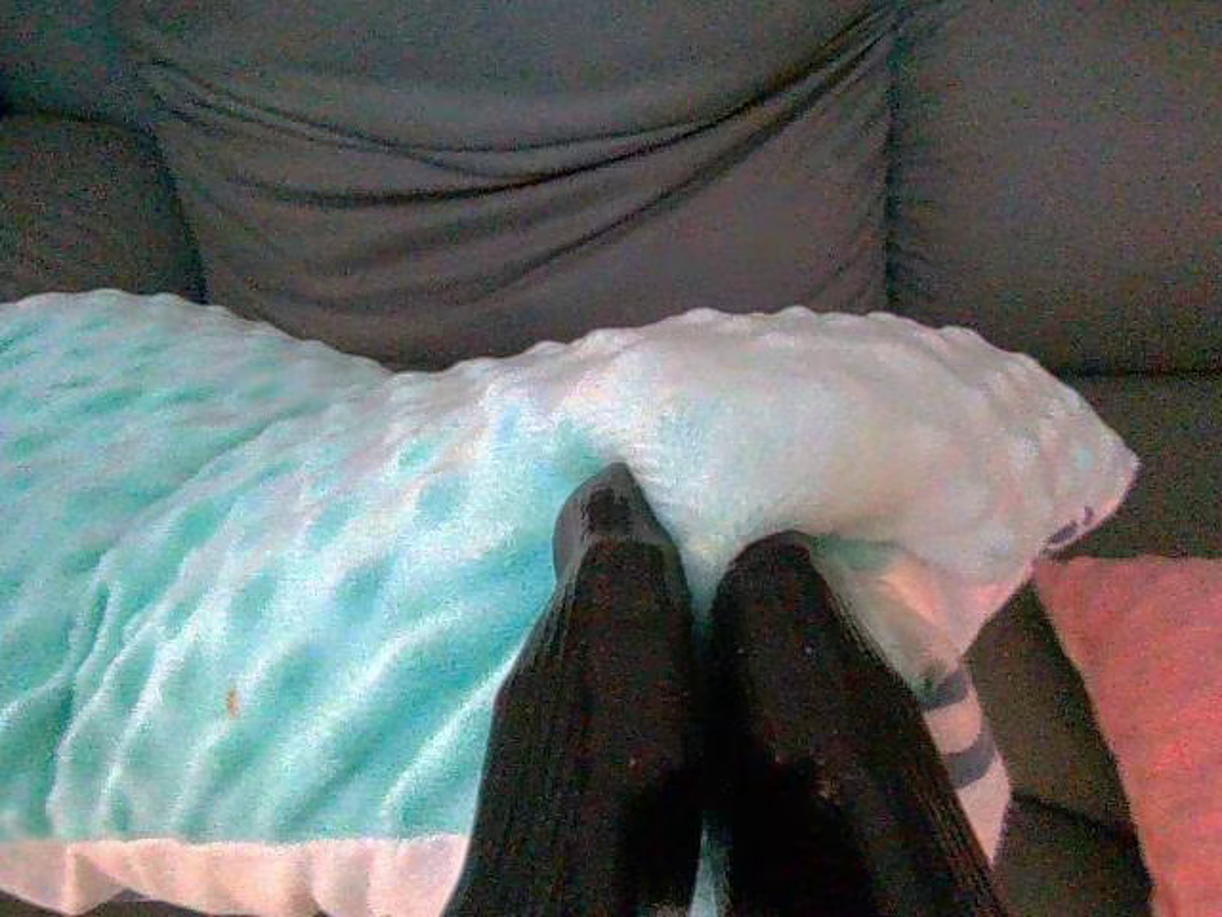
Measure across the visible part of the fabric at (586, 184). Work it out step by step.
Physical size ≈ 42.1 cm
Endpoints: (180, 184), (883, 184)
Apparent size = 883 − 180 = 703 px
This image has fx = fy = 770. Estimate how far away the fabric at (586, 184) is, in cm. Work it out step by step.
Distance from the camera = focal length × physical size ÷ apparent size = 770 × 42.1 ÷ 703 = 46.1 cm
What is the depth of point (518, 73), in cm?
39.6
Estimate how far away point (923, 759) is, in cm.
6.1
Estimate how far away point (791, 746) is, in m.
0.060
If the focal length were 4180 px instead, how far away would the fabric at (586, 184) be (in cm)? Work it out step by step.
Distance from the camera = focal length × physical size ÷ apparent size = 4180 × 42.1 ÷ 703 = 250.3 cm
